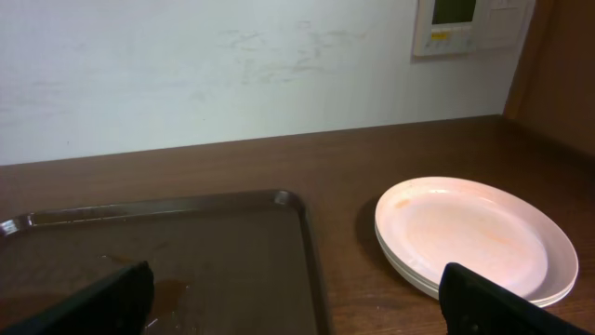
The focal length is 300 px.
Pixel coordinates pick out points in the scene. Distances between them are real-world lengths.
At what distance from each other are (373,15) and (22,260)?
0.63 meters

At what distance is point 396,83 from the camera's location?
616mm

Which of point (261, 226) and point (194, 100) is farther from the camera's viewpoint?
point (194, 100)

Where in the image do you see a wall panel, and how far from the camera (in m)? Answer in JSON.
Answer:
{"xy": [469, 22], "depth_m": 0.569}

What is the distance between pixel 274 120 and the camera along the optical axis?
24.39 inches

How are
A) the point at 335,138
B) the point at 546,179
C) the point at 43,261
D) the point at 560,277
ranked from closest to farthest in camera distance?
the point at 560,277 → the point at 43,261 → the point at 546,179 → the point at 335,138

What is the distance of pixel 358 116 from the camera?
642 mm

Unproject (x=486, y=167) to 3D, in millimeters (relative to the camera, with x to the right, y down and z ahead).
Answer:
(310, 1, 483)

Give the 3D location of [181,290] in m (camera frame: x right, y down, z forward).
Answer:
(-0.112, 0.123, 0.298)

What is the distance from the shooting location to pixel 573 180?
1.440 feet

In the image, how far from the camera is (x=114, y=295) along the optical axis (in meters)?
0.08

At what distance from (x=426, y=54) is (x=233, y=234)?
501mm

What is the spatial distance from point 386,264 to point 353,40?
421mm

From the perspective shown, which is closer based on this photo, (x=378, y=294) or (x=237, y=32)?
(x=378, y=294)

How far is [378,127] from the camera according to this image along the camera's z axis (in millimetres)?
648

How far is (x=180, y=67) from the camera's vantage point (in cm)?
54.5

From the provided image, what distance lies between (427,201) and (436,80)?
0.35m

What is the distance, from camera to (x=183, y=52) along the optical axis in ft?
1.75
